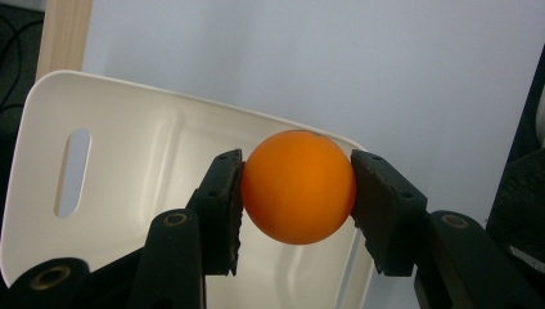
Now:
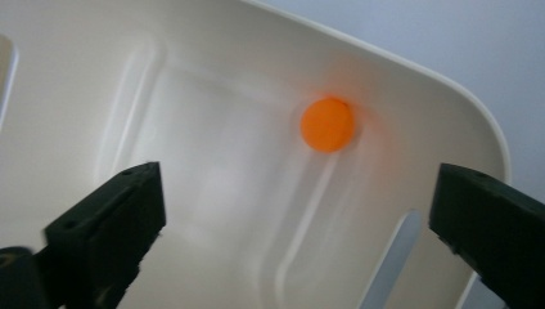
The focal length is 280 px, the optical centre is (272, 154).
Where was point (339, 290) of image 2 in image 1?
[340, 282]
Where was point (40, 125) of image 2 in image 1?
[104, 183]
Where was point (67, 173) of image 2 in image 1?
[122, 215]
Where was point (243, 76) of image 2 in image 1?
[243, 126]
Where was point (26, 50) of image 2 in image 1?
[96, 135]
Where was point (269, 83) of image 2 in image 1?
[262, 129]
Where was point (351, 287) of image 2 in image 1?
[348, 279]
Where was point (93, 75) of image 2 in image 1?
[135, 141]
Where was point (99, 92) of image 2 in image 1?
[139, 152]
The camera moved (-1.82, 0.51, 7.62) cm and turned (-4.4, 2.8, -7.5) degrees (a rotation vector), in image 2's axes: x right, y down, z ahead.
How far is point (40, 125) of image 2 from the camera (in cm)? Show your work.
In image 1: (104, 183)
Lens distortion: small
Without the rotation = (104, 183) rotated by (4.4, -2.8, 7.5) degrees = (84, 138)
Disparity in x = 84 - 40 = 44 px
Pixels from centre = 84 - 272 = -188 px
Depth = (focal length * move right - pixels from centre * move ahead) / disparity = (280 * (-1.82) - (-188) * 7.62) / 44 = (-509.6 - (-1432.56)) / 44 = 922.96 / 44 = 21.0 cm
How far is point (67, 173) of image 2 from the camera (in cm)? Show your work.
In image 1: (122, 215)
Lens distortion: small
Without the rotation = (122, 215) rotated by (4.4, -2.8, 7.5) degrees = (100, 173)
Disparity in x = 100 - 67 = 33 px
Pixels from centre = 100 - 272 = -172 px
Depth = (focal length * move right - pixels from centre * move ahead) / disparity = (280 * (-1.82) - (-172) * 7.62) / 33 = (-509.6 - (-1310.64)) / 33 = 801.04 / 33 = 24.3 cm
